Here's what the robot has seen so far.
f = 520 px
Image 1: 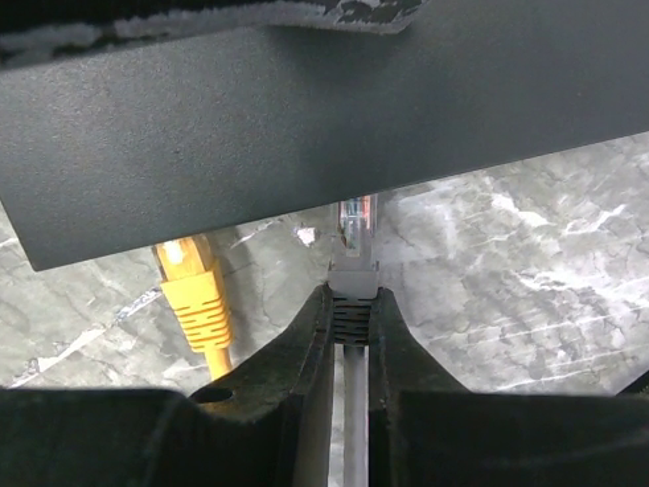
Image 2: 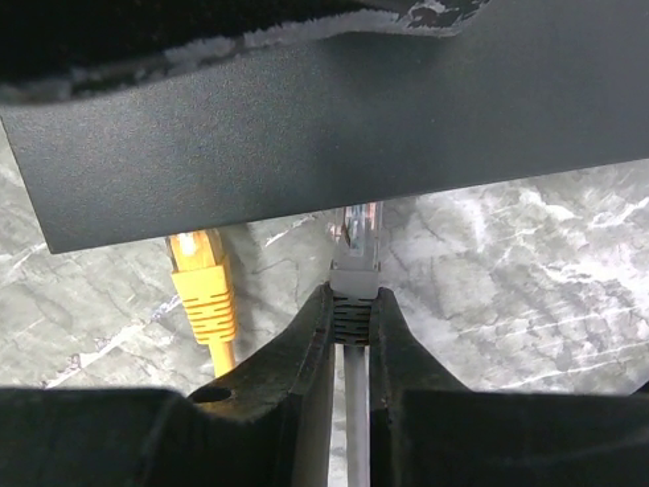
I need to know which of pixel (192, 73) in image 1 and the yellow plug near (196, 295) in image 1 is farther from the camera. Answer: the yellow plug near (196, 295) in image 1
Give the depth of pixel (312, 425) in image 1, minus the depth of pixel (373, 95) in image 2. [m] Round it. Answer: -0.04 m
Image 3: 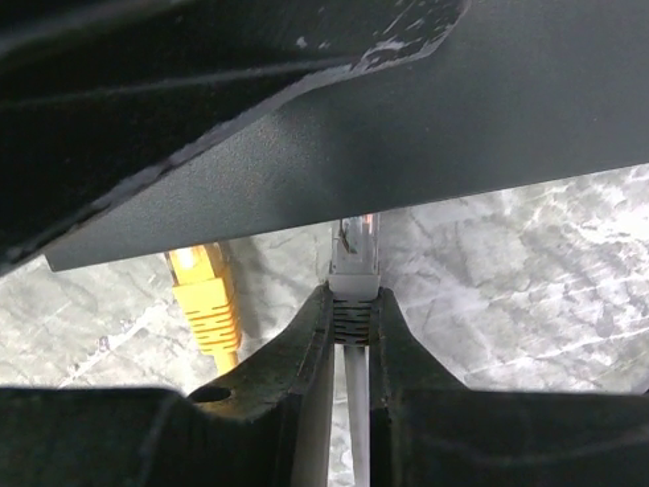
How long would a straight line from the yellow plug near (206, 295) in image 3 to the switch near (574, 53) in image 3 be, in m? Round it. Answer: 0.10 m
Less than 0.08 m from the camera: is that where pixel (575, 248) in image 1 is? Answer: nope
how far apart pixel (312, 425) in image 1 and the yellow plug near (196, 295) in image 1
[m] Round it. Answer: 0.07 m
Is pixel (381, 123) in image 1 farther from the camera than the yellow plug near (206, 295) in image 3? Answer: nope
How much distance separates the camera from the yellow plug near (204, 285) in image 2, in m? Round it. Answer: 0.13 m
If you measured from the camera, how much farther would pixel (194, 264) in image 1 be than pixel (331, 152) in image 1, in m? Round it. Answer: 0.02 m
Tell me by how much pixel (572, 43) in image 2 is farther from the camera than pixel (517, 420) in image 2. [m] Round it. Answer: 0.07 m
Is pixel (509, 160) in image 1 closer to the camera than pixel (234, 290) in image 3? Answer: yep
